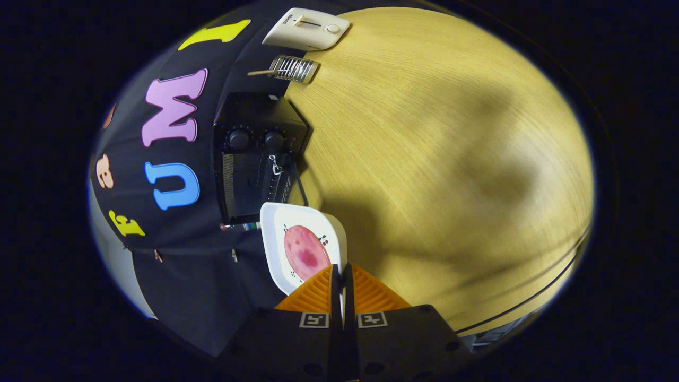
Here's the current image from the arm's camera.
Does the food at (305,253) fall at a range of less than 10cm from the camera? nope
